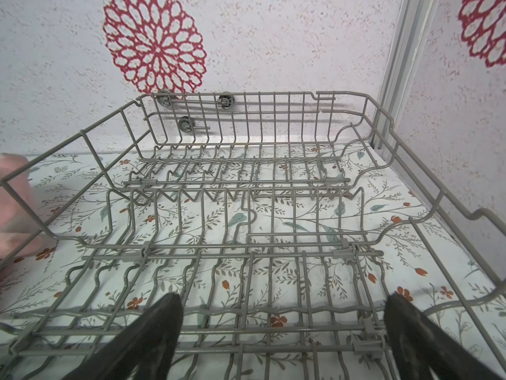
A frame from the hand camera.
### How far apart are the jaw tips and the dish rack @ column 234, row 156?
0.349 m.

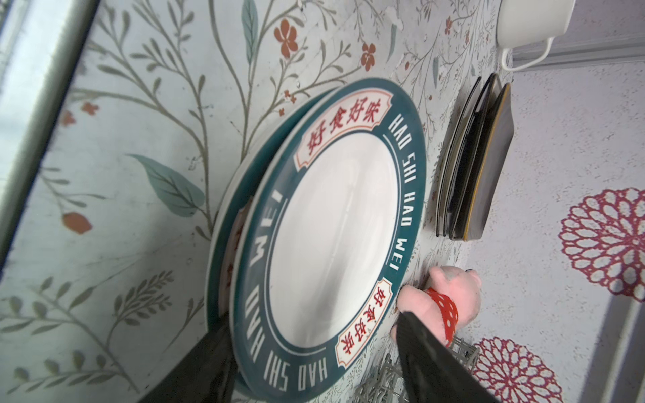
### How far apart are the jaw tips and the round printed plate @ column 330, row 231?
0.071 m.

